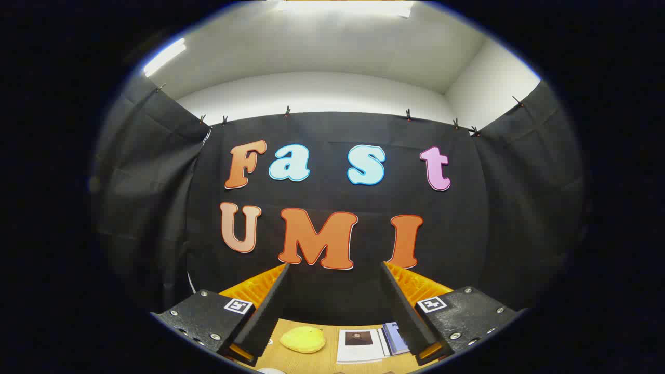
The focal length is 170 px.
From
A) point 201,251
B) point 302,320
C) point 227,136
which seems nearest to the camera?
point 302,320

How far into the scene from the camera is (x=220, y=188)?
0.926 meters

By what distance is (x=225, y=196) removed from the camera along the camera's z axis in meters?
0.907

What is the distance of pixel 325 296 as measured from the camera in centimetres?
70.6

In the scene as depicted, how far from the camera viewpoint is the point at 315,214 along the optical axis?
832 mm

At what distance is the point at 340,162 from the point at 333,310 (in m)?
0.902

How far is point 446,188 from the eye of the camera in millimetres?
827

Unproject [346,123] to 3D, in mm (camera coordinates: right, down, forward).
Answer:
(59, -497, 974)

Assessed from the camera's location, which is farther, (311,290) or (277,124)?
(277,124)

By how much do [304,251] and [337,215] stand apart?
0.868 ft

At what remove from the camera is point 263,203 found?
2.856 feet

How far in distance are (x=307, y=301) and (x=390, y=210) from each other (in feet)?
2.267

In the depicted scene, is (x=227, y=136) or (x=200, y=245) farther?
(x=227, y=136)

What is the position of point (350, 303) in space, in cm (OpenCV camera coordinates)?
(7.1, 63.2, 68.6)

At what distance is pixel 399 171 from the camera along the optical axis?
0.868 meters

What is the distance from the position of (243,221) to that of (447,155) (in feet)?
4.274

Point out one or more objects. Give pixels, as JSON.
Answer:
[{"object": "blue-covered booklet", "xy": [394, 336]}]

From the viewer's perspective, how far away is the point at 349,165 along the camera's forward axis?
2.920ft
